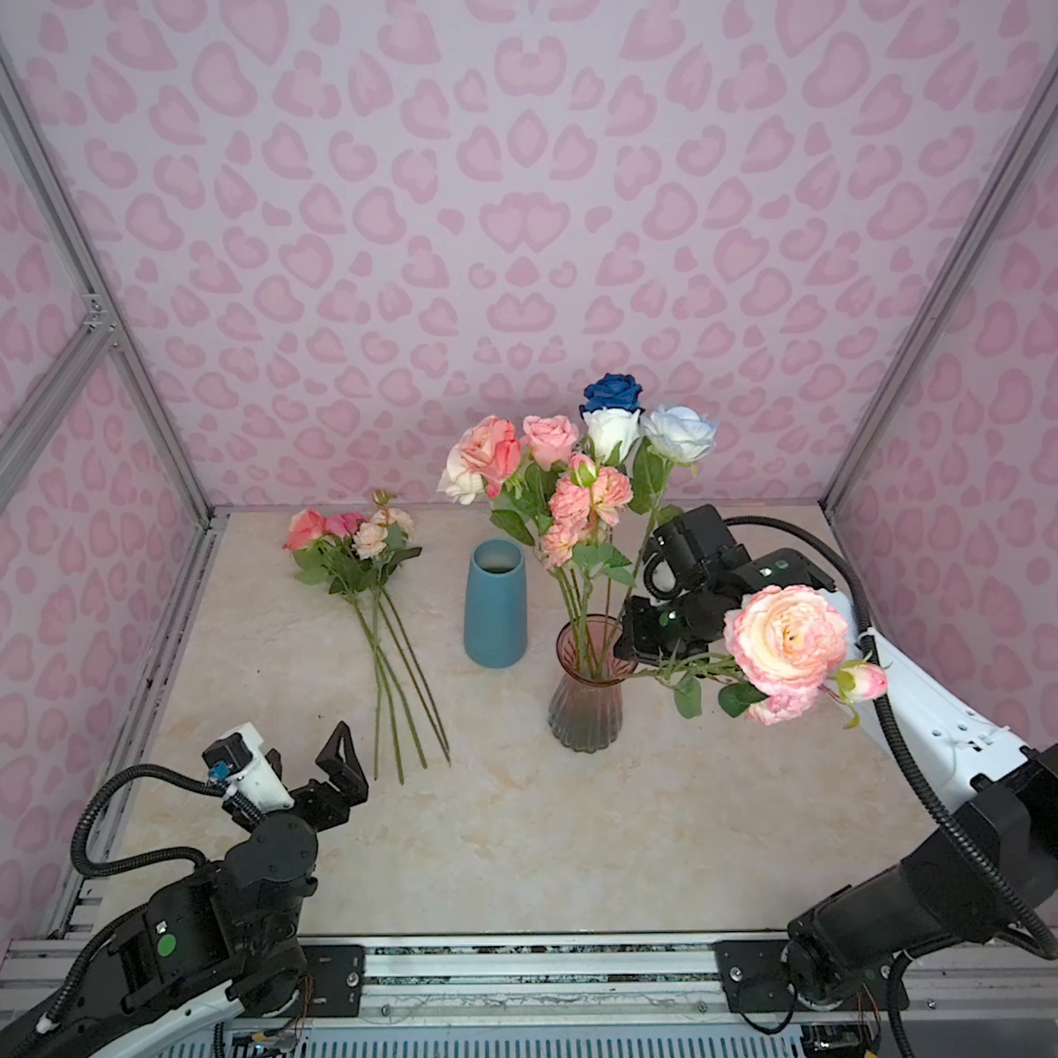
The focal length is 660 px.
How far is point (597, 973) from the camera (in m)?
0.763
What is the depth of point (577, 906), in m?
0.802
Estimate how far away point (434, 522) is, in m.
1.213
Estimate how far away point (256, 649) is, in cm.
104.4
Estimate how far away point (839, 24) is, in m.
0.731
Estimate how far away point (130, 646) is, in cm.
104.7
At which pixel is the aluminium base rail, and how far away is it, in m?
(346, 996), 0.735 m
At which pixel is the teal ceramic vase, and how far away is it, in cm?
(495, 610), 93.3 cm
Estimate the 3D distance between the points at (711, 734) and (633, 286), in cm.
65.5
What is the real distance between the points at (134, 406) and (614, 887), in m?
0.998
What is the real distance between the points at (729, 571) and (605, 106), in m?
0.602
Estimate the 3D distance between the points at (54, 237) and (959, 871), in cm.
114.9
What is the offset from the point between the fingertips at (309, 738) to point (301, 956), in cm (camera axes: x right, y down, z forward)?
1.2, 19.9, -7.6
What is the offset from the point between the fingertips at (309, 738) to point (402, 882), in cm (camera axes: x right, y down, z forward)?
9.3, 20.3, 8.5
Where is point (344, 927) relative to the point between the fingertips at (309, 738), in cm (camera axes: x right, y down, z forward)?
2.6, 24.4, 5.7
